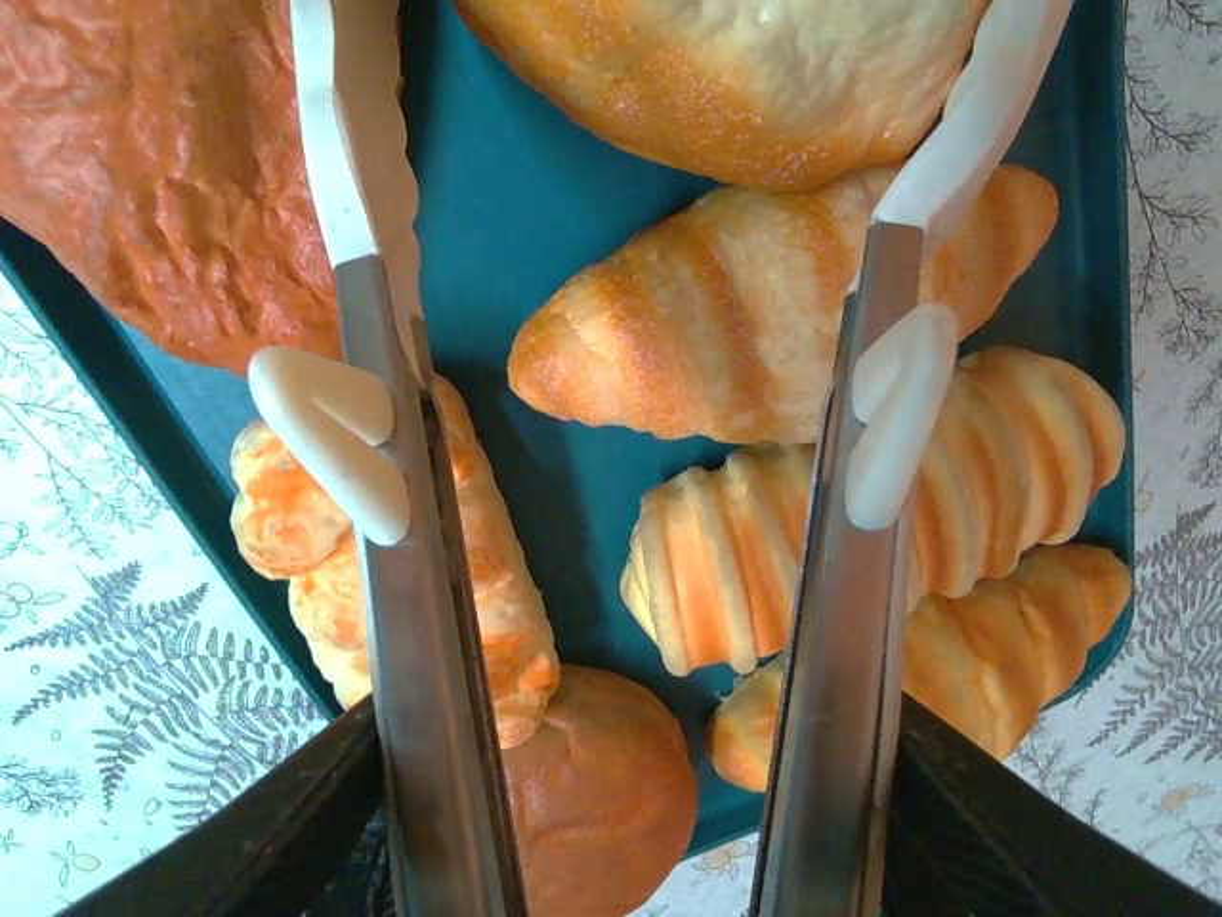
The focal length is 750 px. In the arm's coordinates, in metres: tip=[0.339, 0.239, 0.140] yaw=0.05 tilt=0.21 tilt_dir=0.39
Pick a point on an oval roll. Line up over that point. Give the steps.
Oval roll: pixel (745, 65)
Spot straight below the gripper: (534, 414)
Error right in the picture: about 0.035 m
Error up in the picture: about 0.080 m
Picture right, in the arm's axes = (cos(yaw), sin(yaw)) = (cos(0.05), sin(0.05)) = (0.999, 0.050)
Picture up, in the arm's axes = (-sin(yaw), cos(yaw)) = (-0.050, 0.999)
Move = error right * picture right + error up * picture up = 0.035 * (0.999, 0.050) + 0.080 * (-0.050, 0.999) = (0.031, 0.082) m
Target = tip + move = (0.339, 0.239) + (0.031, 0.082) = (0.370, 0.321) m
Length of the move = sqrt(0.031^2 + 0.082^2) = 0.088 m
Lined up already (within 0.02 m)? 0.088 >= 0.02, so no
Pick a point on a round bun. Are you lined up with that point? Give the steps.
Round bun: pixel (594, 805)
Spot straight below the gripper: (534, 414)
Error right in the picture: about 0.007 m
Error up in the picture: about -0.107 m
Picture right, in the arm's axes = (cos(yaw), sin(yaw)) = (cos(0.05), sin(0.05)) = (0.999, 0.050)
Picture up, in the arm's axes = (-sin(yaw), cos(yaw)) = (-0.050, 0.999)
Move = error right * picture right + error up * picture up = 0.007 * (0.999, 0.050) + (-0.107) * (-0.050, 0.999) = (0.012, -0.107) m
Target = tip + move = (0.339, 0.239) + (0.012, -0.107) = (0.351, 0.132) m
Length of the move = sqrt(0.012^2 + (-0.107)^2) = 0.108 m
Lined up (within 0.02 m)? 0.108 >= 0.02, so no
